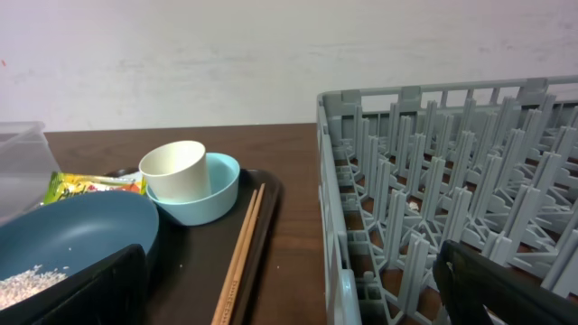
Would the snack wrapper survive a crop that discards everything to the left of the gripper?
No
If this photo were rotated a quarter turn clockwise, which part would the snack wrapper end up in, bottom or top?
Top
